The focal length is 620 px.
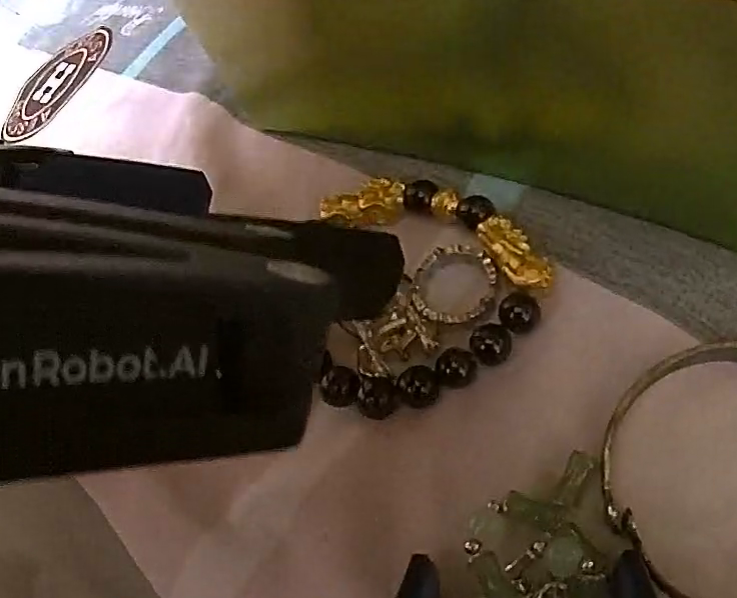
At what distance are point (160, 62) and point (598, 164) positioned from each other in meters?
0.214

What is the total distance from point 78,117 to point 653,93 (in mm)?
262

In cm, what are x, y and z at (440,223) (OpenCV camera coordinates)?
(1.8, -2.0, 16.0)

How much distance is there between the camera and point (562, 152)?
0.135 meters

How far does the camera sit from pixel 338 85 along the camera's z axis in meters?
0.158

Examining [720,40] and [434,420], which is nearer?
[720,40]

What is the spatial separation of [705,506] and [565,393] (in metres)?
0.039

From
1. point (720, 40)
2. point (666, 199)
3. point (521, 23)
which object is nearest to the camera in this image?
point (720, 40)

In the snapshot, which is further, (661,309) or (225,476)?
(225,476)

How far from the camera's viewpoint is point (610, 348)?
12.8 cm

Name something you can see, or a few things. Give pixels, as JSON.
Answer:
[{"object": "pale green stone bracelet", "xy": [538, 593]}]

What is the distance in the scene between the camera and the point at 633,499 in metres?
0.111

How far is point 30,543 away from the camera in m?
0.162

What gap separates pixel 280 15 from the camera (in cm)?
14.1

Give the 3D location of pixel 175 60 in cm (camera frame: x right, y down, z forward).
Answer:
(-9.1, -10.8, 25.5)

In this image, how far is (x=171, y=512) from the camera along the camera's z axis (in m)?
0.148

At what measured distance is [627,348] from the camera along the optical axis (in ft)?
0.414

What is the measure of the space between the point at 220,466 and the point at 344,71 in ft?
0.336
